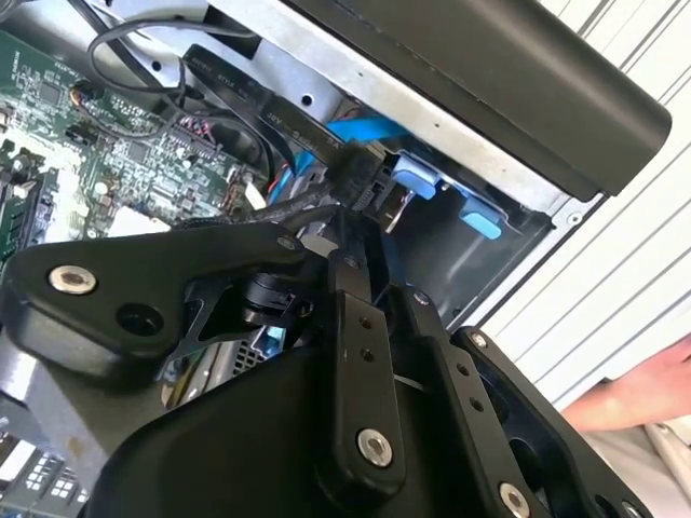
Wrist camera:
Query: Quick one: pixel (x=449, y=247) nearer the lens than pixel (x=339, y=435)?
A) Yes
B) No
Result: B)
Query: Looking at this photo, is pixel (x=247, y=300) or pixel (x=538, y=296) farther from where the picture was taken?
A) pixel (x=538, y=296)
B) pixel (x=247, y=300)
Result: A)
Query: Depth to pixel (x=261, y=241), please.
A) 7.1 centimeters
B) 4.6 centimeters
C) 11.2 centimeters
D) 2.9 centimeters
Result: C)
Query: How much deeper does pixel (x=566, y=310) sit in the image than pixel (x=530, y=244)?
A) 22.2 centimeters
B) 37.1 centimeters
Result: A)
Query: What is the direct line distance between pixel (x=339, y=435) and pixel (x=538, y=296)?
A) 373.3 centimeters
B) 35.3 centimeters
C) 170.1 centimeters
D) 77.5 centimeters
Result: B)
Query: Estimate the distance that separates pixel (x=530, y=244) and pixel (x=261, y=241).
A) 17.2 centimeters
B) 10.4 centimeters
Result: B)
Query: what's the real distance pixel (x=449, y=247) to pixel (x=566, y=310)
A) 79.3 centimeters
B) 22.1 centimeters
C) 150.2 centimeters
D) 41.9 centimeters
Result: B)
